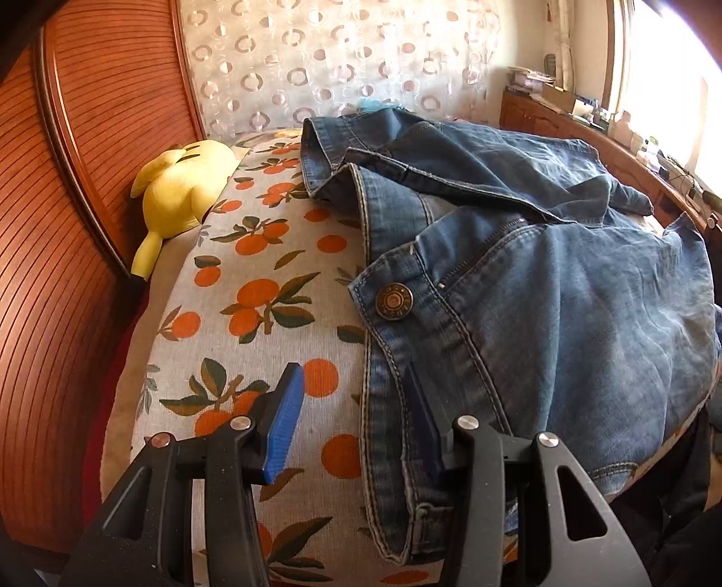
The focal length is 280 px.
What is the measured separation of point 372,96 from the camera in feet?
4.961

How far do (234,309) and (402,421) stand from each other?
110 millimetres

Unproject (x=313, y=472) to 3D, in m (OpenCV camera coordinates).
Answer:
(-0.017, 0.069, 0.100)

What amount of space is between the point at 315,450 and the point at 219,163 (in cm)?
70.4

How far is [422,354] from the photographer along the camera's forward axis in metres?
0.126

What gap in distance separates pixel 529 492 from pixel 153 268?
68.1 cm

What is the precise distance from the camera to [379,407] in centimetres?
11.6

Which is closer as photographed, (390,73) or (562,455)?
(562,455)

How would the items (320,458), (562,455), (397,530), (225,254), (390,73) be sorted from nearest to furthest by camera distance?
(562,455) < (397,530) < (320,458) < (225,254) < (390,73)

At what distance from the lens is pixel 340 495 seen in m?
0.093

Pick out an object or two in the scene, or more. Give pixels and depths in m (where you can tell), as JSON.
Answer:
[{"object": "orange-print sheet", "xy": [253, 293], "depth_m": 0.160}, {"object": "slatted wooden panel", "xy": [41, 199]}, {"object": "yellow plush toy", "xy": [181, 189], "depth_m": 0.467}]

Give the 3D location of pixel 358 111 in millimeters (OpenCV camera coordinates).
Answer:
(23, -1316, 1577)

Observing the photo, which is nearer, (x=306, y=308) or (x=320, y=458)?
(x=320, y=458)

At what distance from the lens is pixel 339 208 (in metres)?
0.206

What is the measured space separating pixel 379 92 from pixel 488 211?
6.275 ft

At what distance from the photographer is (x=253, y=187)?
25.1 centimetres

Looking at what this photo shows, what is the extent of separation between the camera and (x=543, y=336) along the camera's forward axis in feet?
0.340

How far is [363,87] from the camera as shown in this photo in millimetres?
1453
